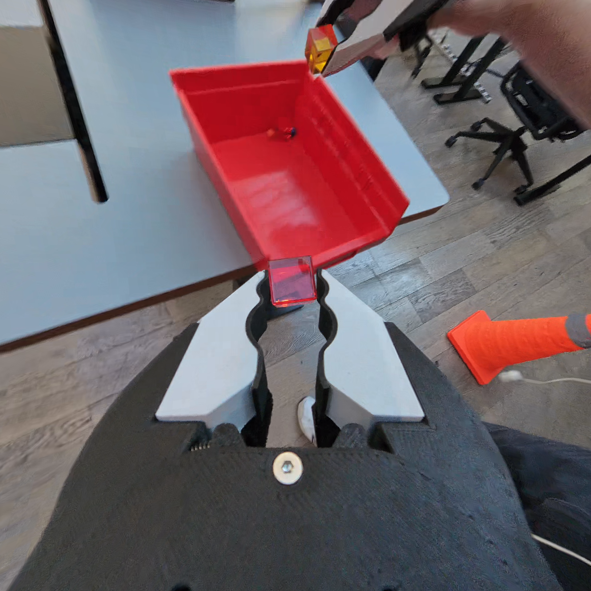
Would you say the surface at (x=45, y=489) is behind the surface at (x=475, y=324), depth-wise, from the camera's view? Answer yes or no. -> no
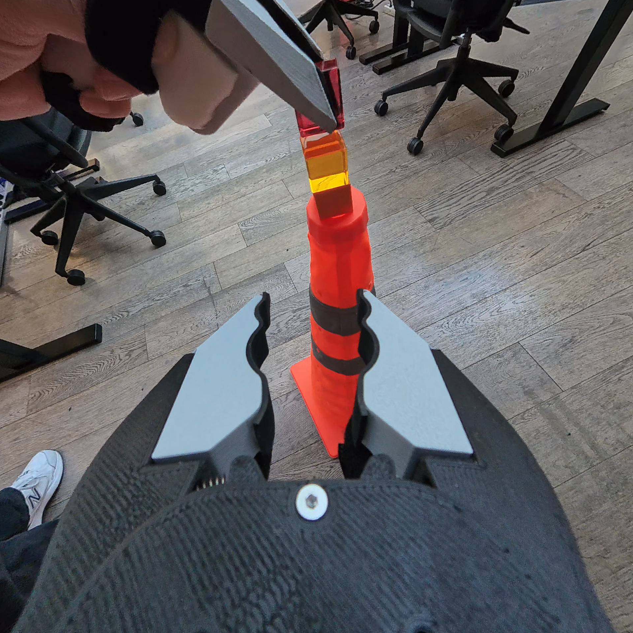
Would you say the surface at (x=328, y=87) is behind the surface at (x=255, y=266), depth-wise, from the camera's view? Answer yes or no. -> no
